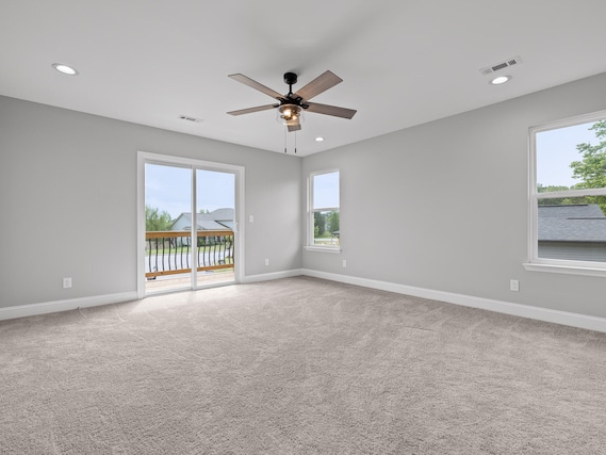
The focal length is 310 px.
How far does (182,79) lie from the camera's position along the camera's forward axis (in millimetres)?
3076

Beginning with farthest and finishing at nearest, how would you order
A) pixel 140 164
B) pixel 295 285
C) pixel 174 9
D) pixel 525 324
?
1. pixel 295 285
2. pixel 140 164
3. pixel 525 324
4. pixel 174 9

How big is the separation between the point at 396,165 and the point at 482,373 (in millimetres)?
3219

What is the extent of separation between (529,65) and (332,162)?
335 centimetres

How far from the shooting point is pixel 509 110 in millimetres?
3464

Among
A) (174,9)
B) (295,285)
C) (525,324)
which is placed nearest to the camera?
(174,9)

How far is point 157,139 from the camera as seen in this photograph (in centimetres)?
460

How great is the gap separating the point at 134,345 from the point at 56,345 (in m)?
0.68

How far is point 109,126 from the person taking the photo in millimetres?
4193

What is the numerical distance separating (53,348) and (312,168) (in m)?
4.70

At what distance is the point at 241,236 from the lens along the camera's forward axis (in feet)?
18.1

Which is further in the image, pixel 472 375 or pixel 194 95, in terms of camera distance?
pixel 194 95

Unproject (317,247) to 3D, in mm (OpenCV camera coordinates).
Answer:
(303, 398, 6024)

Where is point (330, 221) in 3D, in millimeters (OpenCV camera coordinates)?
(544, -124, 5903)

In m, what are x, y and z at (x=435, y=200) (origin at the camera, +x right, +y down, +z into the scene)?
(1.84, -0.37, 4.21)

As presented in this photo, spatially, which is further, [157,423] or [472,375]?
[472,375]

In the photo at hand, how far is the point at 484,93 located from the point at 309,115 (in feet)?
6.68

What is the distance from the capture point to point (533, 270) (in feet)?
10.8

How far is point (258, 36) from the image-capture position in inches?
93.4

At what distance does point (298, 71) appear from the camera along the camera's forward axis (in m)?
2.86

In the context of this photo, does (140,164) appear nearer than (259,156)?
Yes

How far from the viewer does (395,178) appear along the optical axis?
15.4 ft

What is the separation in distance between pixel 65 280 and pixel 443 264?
4858 millimetres
